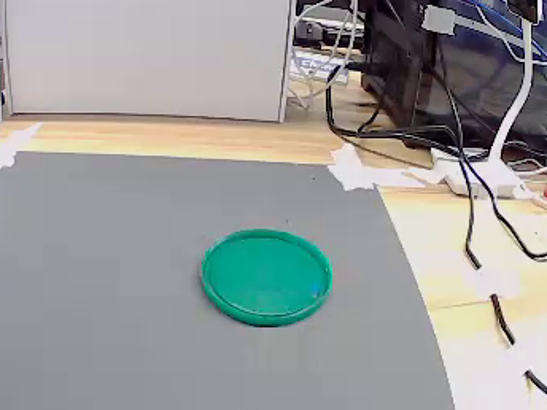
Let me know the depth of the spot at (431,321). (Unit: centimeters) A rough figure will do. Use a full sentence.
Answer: From the lens, the spot at (431,321) is about 27 cm away.
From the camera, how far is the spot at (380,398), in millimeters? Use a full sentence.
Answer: The spot at (380,398) sits 218 mm from the camera.
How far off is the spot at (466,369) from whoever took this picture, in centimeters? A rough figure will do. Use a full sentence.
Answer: From the viewpoint of this photo, the spot at (466,369) is 23 cm away.
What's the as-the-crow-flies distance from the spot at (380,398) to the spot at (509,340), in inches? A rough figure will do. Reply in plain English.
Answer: Straight-line distance, the spot at (380,398) to the spot at (509,340): 5 in.
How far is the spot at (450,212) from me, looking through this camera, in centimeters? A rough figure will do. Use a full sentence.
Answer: From the lens, the spot at (450,212) is about 39 cm away.
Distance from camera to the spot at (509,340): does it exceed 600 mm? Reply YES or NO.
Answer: NO
